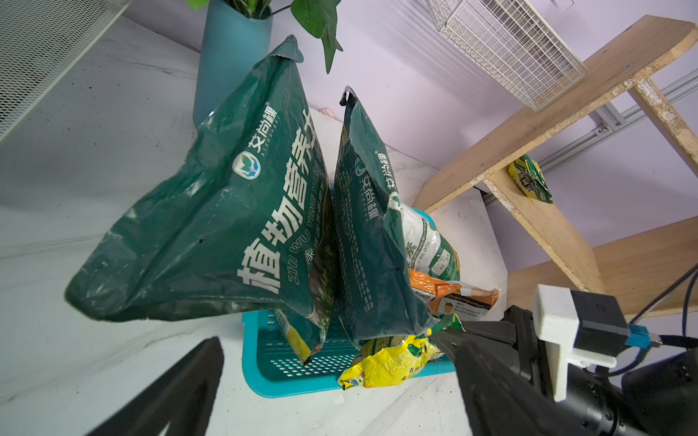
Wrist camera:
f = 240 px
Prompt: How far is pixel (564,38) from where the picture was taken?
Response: 51.7 centimeters.

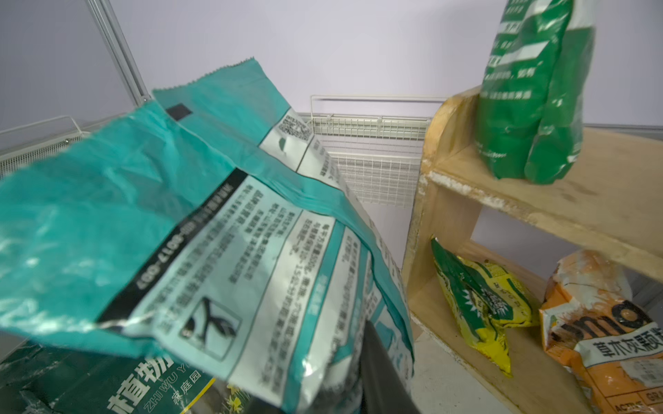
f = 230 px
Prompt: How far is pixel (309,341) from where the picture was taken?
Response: 6.9 centimeters.

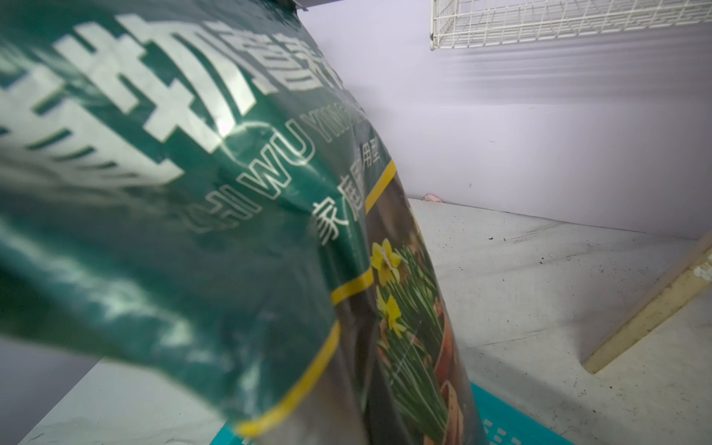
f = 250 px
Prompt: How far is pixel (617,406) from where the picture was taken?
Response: 27.5 centimeters.

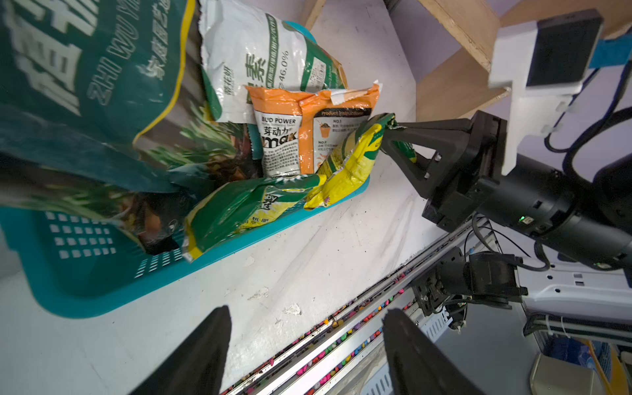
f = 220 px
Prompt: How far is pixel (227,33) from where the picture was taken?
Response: 18.8 centimeters.

